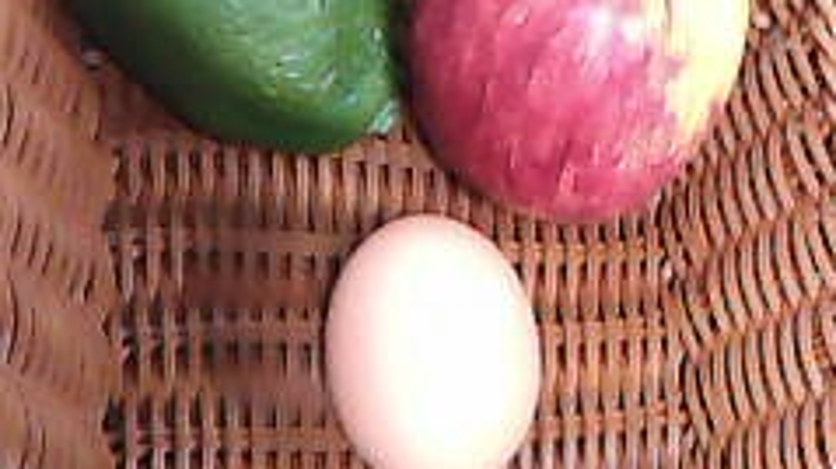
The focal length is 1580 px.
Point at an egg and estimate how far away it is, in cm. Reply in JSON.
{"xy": [428, 334], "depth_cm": 31.4}
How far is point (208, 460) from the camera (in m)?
0.332
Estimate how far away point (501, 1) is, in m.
0.314
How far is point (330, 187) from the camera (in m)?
0.362
